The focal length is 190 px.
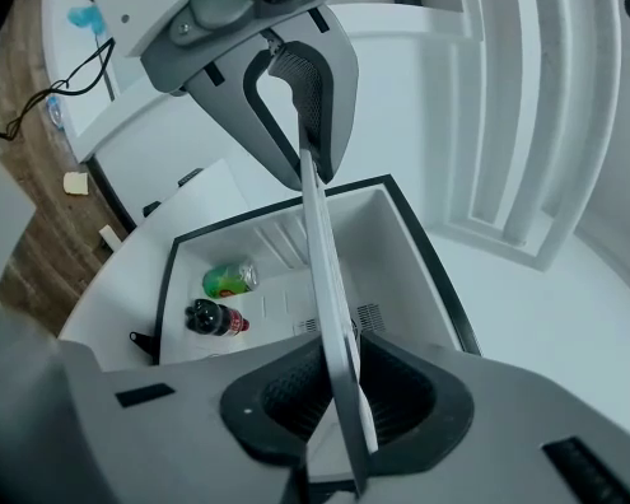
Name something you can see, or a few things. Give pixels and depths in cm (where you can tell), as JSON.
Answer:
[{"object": "dark bottle", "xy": [214, 320]}, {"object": "shelf", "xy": [323, 276], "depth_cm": 10.0}, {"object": "green can", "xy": [231, 281]}]

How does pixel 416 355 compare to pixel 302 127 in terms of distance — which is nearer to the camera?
pixel 416 355

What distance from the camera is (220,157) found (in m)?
0.663

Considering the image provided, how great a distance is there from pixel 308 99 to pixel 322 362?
0.165 metres

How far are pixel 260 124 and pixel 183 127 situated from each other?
76.7 centimetres

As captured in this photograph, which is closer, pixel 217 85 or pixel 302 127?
pixel 217 85

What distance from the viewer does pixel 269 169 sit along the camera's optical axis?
0.123m

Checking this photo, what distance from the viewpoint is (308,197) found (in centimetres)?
11.7

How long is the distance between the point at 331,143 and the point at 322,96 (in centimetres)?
3.2

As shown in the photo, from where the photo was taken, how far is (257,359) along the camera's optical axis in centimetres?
7.4

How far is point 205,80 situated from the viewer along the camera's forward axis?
0.257 ft

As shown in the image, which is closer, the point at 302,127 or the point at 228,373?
the point at 228,373

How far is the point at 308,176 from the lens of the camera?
122mm

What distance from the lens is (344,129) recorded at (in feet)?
0.379

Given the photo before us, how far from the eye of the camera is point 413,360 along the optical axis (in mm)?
66

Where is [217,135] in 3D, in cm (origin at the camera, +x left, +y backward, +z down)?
(37.2, -61.2, -41.1)

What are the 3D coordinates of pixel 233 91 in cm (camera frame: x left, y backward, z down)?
(5.0, -8.6, -8.8)

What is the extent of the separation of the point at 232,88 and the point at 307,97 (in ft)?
0.181
